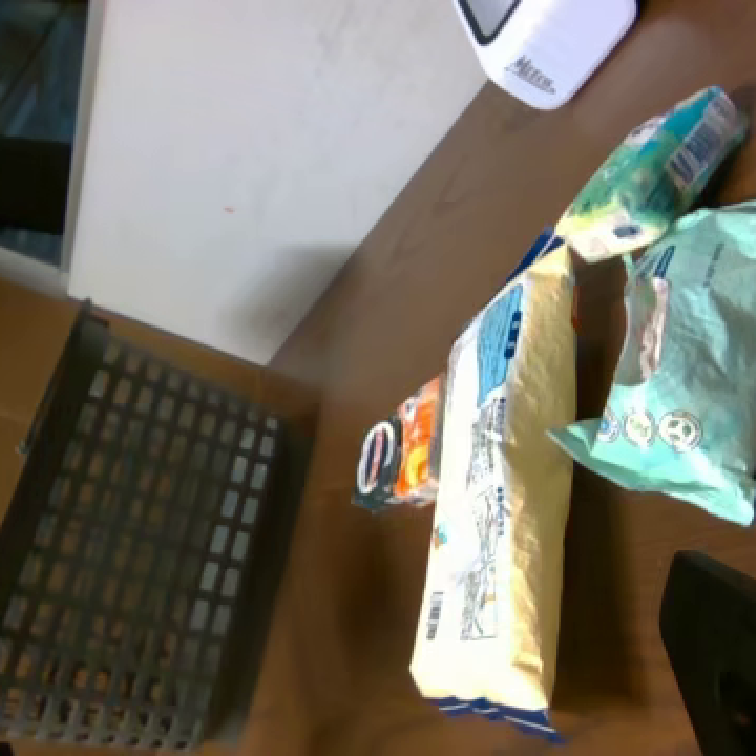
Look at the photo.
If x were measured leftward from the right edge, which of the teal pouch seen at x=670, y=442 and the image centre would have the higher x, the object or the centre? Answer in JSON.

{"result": "the centre"}

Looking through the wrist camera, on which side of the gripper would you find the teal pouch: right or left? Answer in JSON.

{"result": "right"}

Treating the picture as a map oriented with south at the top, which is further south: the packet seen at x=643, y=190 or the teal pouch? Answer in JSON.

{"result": "the packet"}

